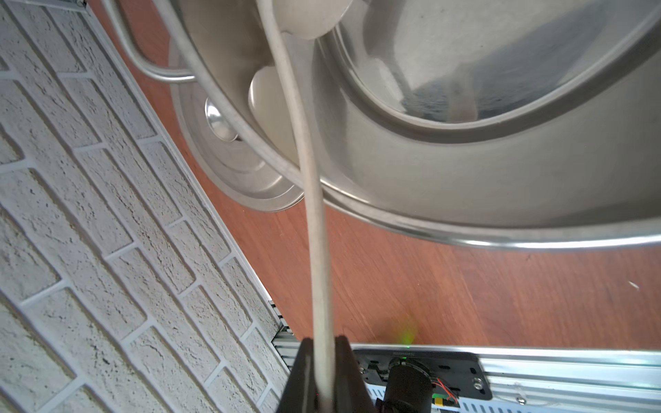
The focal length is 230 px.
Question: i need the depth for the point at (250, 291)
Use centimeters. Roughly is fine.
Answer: 52

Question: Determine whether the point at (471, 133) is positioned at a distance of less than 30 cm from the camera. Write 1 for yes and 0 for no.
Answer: 1

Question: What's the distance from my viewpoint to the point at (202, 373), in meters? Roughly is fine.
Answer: 0.41

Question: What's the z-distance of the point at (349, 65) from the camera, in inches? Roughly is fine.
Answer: 9

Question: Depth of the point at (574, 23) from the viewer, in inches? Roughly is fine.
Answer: 6

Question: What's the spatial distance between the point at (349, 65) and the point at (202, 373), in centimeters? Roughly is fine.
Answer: 50

